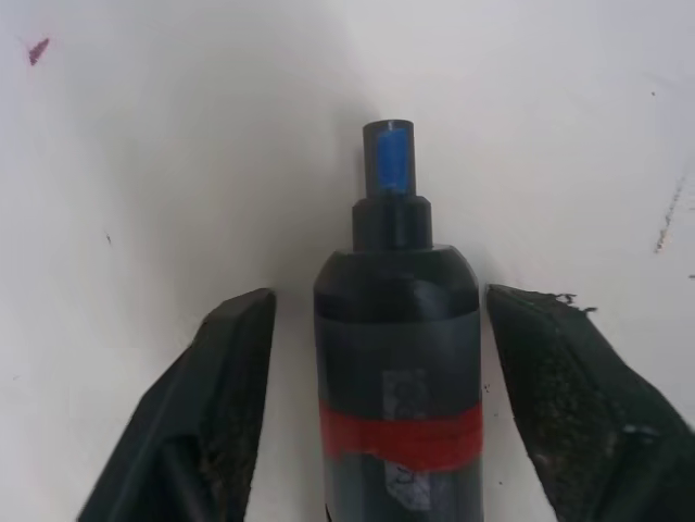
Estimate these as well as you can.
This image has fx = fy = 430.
<question>How far away from the viewer does the point at <249, 133> sit, in millimeters?</question>
<answer>90 mm.</answer>
<question>What is the depth value of the electric screwdriver at <396, 360>, in millimeters?</question>
<answer>It's roughly 78 mm from the lens.</answer>
<question>Estimate the distance between the camera and the point at <484, 69>. (in millimeters)</question>
<answer>Around 86 mm.</answer>
<question>Quick one: depth of the point at <232, 96>, in millimeters?</question>
<answer>It's 89 mm away.</answer>
<question>For the point at <280, 17> and the point at <210, 477>, whose distance to the camera is larger?</question>
<answer>The point at <280, 17> sits farther back.</answer>
